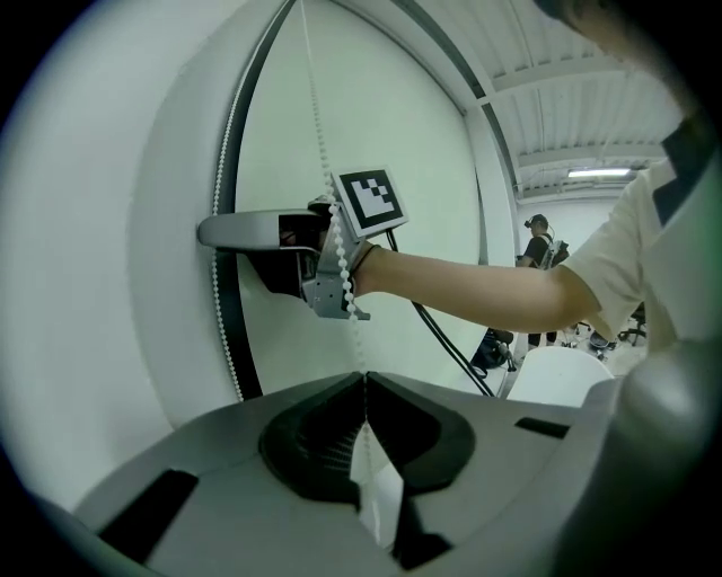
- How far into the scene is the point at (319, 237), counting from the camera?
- about 15 cm
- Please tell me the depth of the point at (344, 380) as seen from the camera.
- about 9 cm
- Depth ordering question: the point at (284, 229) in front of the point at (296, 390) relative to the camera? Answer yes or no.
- no
